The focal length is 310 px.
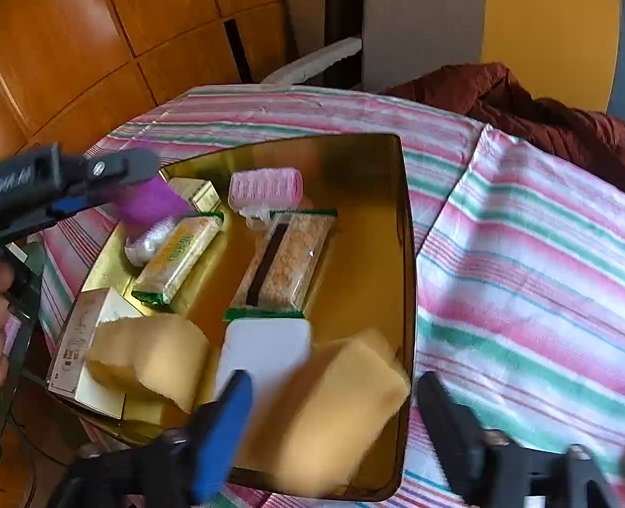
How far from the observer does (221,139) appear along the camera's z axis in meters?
0.45

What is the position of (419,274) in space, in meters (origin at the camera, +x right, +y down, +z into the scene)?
(0.080, 0.014, 0.223)

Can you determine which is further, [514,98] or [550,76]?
[550,76]

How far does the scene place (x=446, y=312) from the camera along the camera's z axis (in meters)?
0.20

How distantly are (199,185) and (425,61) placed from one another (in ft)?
2.62

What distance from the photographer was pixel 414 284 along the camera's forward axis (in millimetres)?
157

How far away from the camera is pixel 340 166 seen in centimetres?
29.5

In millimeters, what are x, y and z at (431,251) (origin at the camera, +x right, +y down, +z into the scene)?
(94, -3, 234)

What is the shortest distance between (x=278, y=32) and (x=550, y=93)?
1.08 meters

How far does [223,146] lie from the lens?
0.43 meters

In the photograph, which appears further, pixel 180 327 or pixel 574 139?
pixel 574 139

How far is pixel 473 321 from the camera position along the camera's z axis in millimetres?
191

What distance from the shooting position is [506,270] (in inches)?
8.25

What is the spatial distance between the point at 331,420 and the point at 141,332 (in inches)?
5.41

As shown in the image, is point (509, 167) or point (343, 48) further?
point (343, 48)

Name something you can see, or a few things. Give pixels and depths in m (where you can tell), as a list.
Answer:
- shallow gold-coloured tin tray (400,254)
- yellow sponge block (330,409): 0.114 m
- yellow cracker packet (180,256): 0.261 m
- white rectangular block (265,349): 0.182 m

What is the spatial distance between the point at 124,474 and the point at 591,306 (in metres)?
0.31

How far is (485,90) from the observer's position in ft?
1.36
